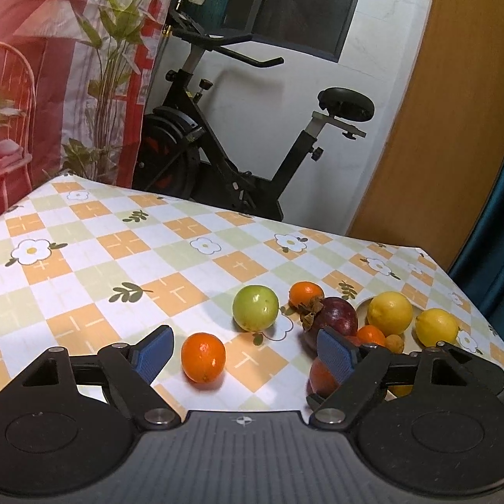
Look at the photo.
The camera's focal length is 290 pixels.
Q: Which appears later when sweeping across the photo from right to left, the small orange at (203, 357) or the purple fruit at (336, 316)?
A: The small orange.
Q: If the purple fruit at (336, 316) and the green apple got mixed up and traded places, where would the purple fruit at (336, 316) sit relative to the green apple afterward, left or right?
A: Left.
